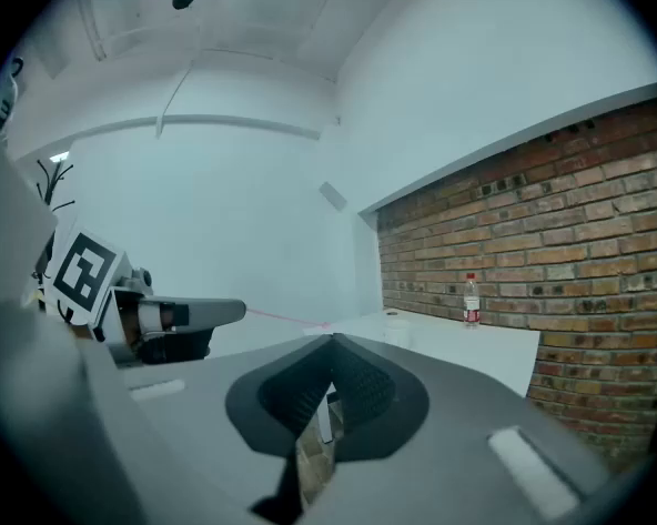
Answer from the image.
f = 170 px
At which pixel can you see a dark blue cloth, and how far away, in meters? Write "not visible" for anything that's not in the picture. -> not visible
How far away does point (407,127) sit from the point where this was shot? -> 0.638 meters
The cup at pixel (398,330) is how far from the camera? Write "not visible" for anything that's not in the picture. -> 0.491 meters
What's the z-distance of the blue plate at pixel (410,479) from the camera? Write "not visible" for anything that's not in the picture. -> not visible
